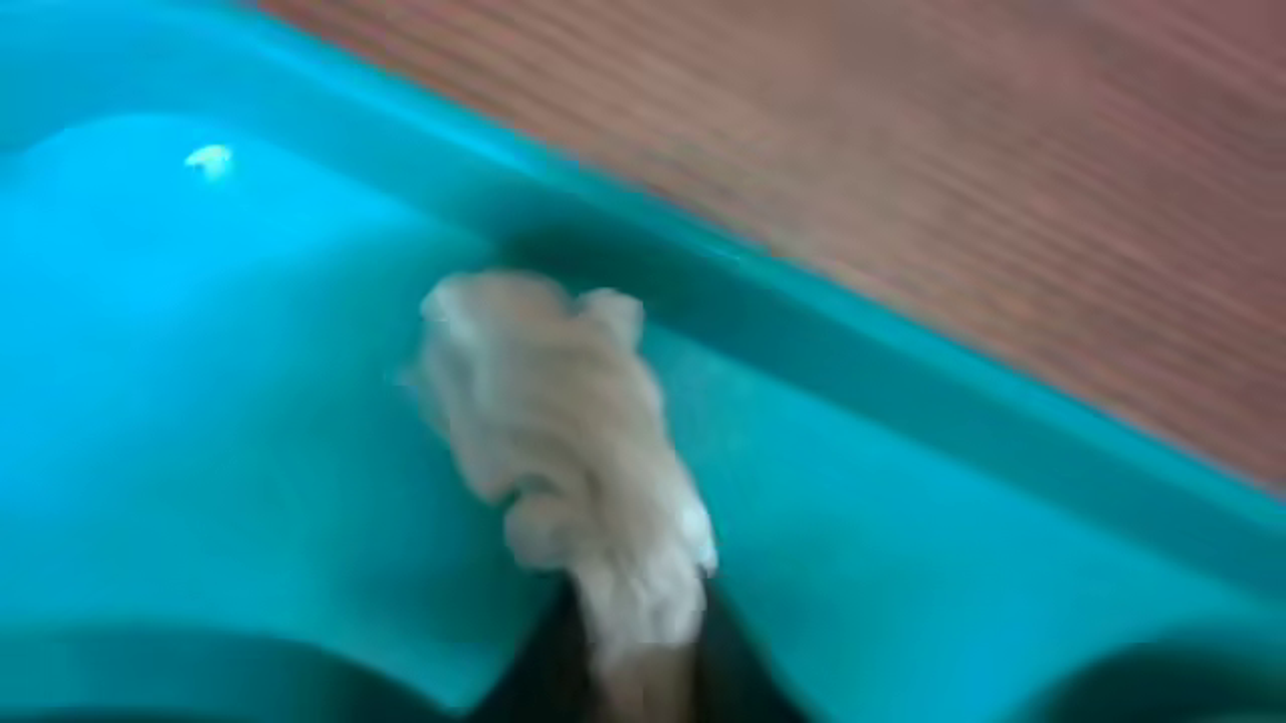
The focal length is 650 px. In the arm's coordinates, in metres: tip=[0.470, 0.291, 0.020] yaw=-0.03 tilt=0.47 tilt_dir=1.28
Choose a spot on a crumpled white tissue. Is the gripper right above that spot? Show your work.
Crumpled white tissue: at (563, 452)
Where the gripper would land: (635, 598)
Error right in the picture ≈ -0.011 m
Error up in the picture ≈ 0.021 m
Picture right, in the arm's axes = (cos(yaw), sin(yaw)) = (cos(-0.03), sin(-0.03)) = (1.000, -0.030)
Picture up, in the arm's axes = (-sin(yaw), cos(yaw)) = (0.030, 1.000)
Move = error right · picture right + error up · picture up = -0.011 · (1.000, -0.030) + 0.021 · (0.030, 1.000) = (-0.010, 0.021) m
Target = tip + move = (0.470, 0.291) + (-0.010, 0.021) = (0.460, 0.312) m
Length of the move = √((-0.010)² + 0.021²) = 0.023 m
Lined up (within 0.02 m)? 0.023 ≥ 0.02, so no
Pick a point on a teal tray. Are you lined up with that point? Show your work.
Teal tray: at (201, 402)
Where the gripper would land: (635, 598)
Error right in the picture ≈ -0.072 m
Error up in the picture ≈ 0.027 m
Picture right, in the arm's axes = (cos(yaw), sin(yaw)) = (cos(-0.03), sin(-0.03)) = (1.000, -0.030)
Picture up, in the arm's axes = (-sin(yaw), cos(yaw)) = (0.030, 1.000)
Move = error right · picture right + error up · picture up = -0.072 · (1.000, -0.030) + 0.027 · (0.030, 1.000) = (-0.071, 0.029) m
Target = tip + move = (0.470, 0.291) + (-0.071, 0.029) = (0.399, 0.320) m
Length of the move = √((-0.071)² + 0.029²) = 0.077 m
Lined up (within 0.02 m)? 0.077 ≥ 0.02, so no
